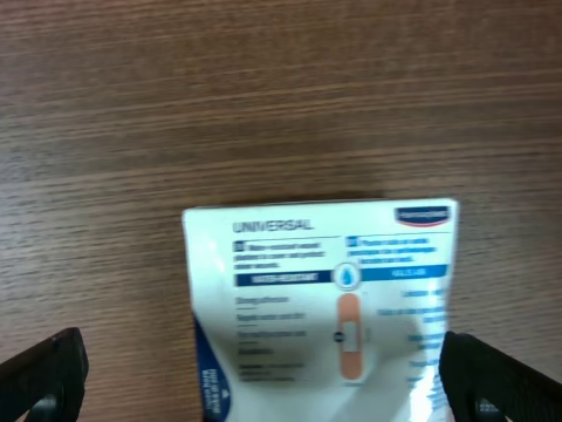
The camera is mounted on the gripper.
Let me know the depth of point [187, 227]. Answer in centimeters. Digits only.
10.8

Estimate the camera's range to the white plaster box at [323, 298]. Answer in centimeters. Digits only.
10.8

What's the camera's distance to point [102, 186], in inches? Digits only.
5.7

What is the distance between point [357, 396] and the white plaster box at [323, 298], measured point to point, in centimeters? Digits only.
3.1

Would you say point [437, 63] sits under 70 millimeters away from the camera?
no

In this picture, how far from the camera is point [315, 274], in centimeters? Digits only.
10.8

